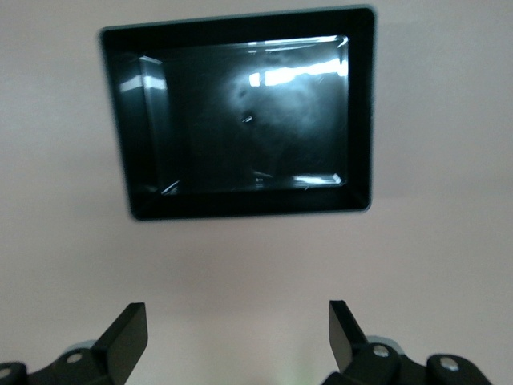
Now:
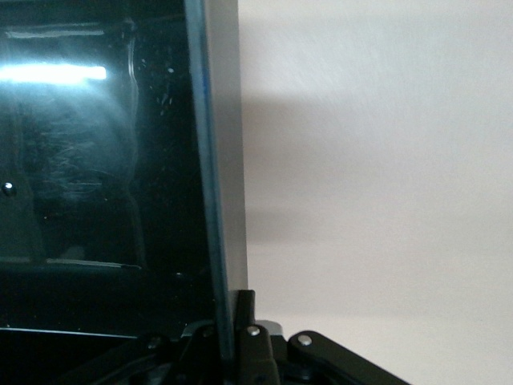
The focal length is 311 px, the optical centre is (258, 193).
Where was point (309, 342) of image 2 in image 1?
on the gripper
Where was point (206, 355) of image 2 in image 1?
on the gripper
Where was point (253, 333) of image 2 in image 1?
on the gripper
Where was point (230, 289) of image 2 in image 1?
on the gripper
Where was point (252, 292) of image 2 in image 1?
on the gripper
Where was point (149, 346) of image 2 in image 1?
on the gripper
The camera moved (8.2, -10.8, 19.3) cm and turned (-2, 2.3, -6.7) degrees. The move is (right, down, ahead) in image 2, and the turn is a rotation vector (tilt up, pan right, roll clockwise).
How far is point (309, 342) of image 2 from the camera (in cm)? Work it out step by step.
In image 1: it moves with the camera, so can't triangulate
Depth ≈ 10.7 cm
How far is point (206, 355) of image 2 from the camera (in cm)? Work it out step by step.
In image 1: it moves with the camera, so can't triangulate
Depth ≈ 10.1 cm
